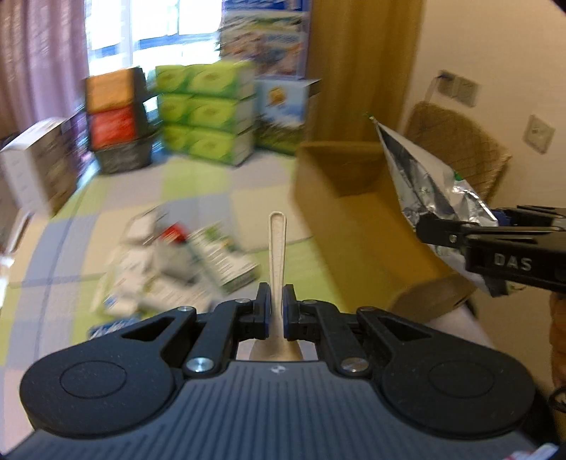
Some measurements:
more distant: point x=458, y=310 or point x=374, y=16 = Point x=374, y=16.
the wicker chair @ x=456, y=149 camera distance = 27.1 inches.
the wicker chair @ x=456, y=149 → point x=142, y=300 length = 36.0 inches.
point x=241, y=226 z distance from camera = 18.8 inches.
